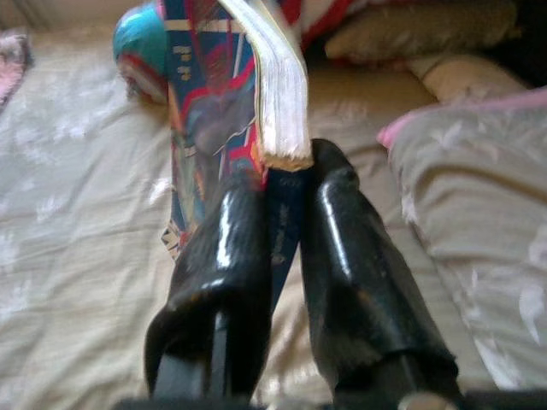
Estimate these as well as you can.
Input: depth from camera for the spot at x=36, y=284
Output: Approximately 49.6 cm.
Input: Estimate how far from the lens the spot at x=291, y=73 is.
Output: Close to 8.5 cm.
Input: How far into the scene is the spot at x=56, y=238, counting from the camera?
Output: I'd say 55.2 cm.
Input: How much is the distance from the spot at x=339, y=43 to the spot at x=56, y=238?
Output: They're about 65.5 cm apart.
